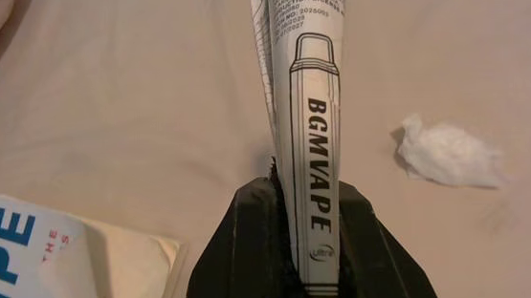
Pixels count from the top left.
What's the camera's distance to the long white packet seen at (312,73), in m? 0.071
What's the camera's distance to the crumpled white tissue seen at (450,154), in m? 0.261
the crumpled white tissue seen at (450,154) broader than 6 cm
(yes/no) no
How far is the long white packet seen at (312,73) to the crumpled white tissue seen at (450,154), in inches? 8.9
